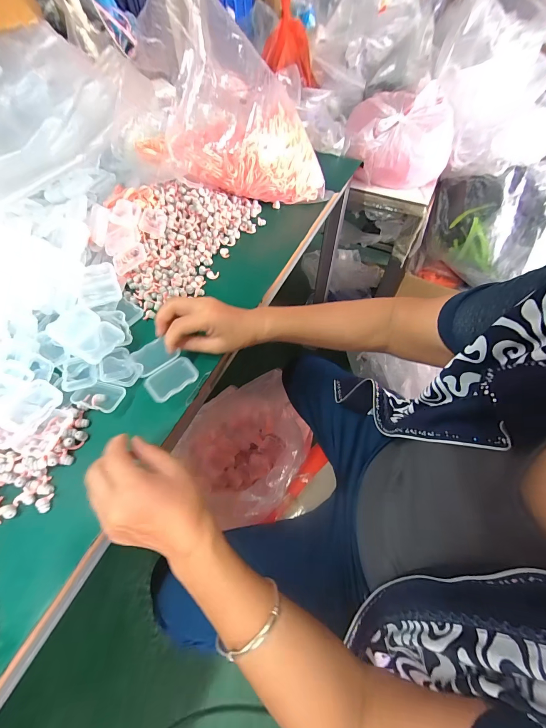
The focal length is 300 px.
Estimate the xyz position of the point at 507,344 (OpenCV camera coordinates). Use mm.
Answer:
(200, -16, 255)

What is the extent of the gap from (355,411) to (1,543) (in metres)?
0.483

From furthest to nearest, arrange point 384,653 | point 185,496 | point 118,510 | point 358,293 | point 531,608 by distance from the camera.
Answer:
point 358,293, point 384,653, point 185,496, point 118,510, point 531,608

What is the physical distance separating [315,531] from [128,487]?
30.4cm

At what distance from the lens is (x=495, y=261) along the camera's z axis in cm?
76.0

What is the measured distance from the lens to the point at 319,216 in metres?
0.559

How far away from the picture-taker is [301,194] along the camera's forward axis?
567 mm

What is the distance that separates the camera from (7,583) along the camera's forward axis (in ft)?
0.914

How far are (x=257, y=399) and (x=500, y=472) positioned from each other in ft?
2.262

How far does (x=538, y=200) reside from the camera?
2.325 feet

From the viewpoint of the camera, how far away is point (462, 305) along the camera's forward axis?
1.004 ft

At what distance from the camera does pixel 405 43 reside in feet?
2.346

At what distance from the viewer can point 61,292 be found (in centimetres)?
42.4

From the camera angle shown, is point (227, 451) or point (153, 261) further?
point (227, 451)

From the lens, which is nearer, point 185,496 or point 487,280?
point 185,496

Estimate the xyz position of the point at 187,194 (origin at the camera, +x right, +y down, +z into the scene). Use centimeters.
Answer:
(-14.5, -28.8, 51.0)

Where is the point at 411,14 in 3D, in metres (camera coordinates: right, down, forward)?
(0.312, -0.786, 0.675)

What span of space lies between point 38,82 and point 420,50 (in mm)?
863

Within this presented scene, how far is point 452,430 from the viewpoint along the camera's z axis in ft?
0.969

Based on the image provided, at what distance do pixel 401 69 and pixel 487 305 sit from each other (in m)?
0.846

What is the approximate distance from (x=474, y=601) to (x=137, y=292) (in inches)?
20.14

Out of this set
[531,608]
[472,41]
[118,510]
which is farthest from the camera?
[472,41]

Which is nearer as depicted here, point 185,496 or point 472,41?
point 185,496
